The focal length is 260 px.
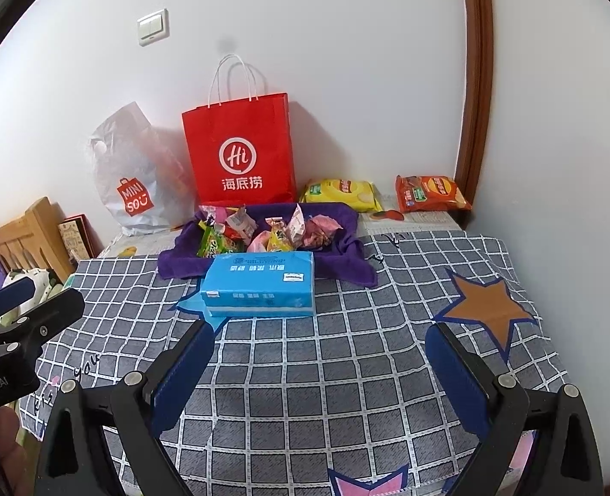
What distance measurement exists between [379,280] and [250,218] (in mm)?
298

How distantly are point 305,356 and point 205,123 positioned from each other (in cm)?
48.1

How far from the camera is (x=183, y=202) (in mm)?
589

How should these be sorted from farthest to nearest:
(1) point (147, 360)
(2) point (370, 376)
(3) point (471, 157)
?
(3) point (471, 157), (1) point (147, 360), (2) point (370, 376)

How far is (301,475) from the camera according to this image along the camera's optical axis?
0.189 meters

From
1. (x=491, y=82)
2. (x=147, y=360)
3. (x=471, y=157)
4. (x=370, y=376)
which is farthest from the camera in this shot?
(x=471, y=157)

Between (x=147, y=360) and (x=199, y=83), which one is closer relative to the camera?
(x=147, y=360)

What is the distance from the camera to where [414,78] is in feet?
1.659

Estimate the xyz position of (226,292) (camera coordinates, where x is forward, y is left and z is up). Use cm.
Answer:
(33.8, 10.5, -5.9)

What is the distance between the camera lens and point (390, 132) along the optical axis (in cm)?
59.7

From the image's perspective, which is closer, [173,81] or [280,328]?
[280,328]

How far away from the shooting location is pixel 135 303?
392 millimetres

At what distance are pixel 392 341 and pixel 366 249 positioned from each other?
19.9cm

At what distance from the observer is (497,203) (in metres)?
0.518

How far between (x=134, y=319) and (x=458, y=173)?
0.835m

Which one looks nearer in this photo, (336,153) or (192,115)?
(192,115)

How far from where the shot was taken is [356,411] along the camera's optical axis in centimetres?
24.1

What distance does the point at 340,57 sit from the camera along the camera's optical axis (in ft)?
1.595

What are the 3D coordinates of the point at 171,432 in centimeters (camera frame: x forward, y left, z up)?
(22.0, 15.7, -20.9)

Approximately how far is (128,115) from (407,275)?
0.644 m

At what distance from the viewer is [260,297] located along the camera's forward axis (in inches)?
13.32

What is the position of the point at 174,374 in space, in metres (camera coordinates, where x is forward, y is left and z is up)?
(0.073, 0.044, -0.042)

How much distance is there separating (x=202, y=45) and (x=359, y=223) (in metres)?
0.568
